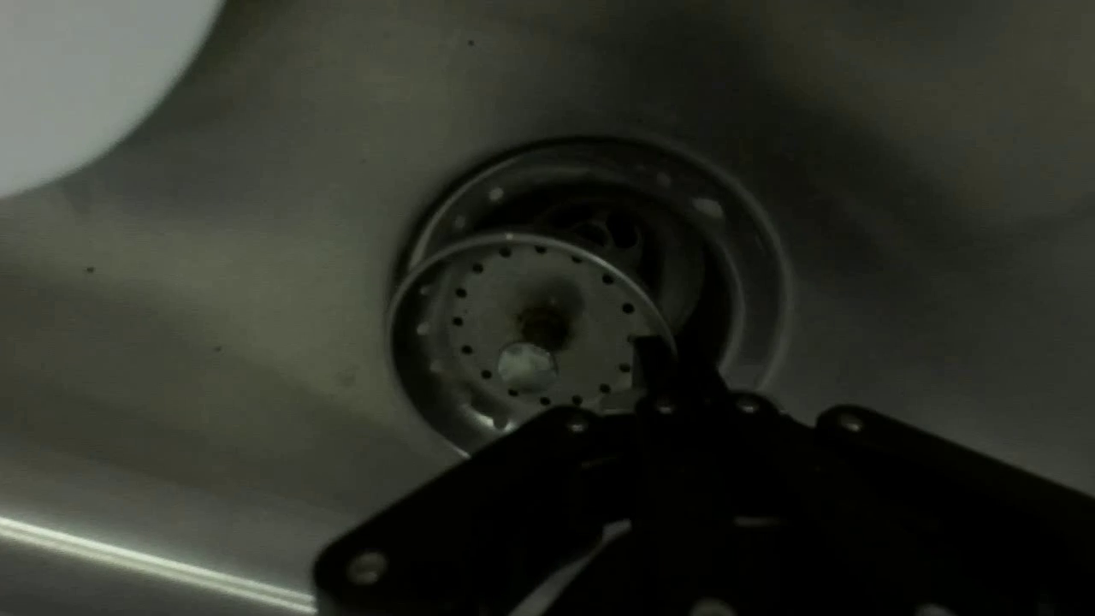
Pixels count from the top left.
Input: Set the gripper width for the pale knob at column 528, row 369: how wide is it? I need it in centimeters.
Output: 1.7 centimeters.
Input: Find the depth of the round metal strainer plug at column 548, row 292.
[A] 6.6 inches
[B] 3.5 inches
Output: [A] 6.6 inches
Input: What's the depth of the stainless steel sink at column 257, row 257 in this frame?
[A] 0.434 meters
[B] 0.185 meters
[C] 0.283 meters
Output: [B] 0.185 meters
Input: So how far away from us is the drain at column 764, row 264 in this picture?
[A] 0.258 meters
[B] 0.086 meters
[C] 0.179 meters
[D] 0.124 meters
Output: [C] 0.179 meters
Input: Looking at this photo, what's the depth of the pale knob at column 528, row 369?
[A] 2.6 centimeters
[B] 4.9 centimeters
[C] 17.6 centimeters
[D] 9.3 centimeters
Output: [C] 17.6 centimeters
